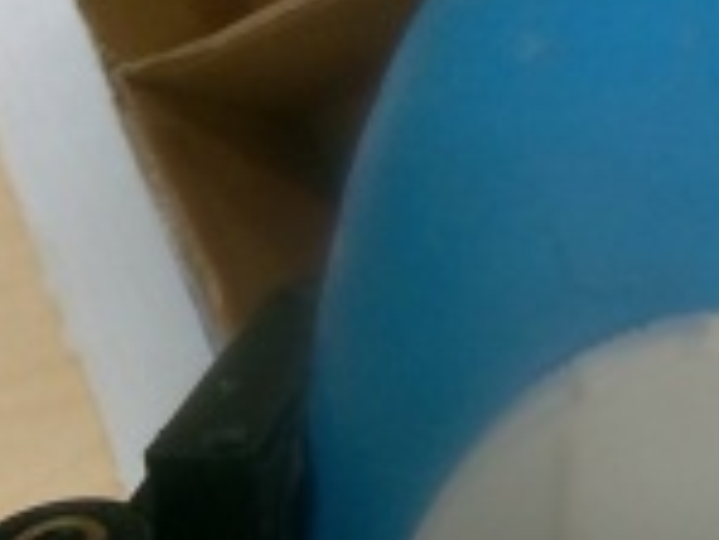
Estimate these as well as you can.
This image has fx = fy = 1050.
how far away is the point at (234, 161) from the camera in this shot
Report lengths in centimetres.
It's 33.5 cm away.
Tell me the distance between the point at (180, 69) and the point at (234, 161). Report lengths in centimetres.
About 5.2 cm.
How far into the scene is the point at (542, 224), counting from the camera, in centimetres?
I'd say 7.0 cm.
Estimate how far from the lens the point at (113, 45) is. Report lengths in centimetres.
It's 28.8 cm away.
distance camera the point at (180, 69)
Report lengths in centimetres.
28.7 cm.
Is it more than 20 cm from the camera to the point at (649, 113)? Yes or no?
no
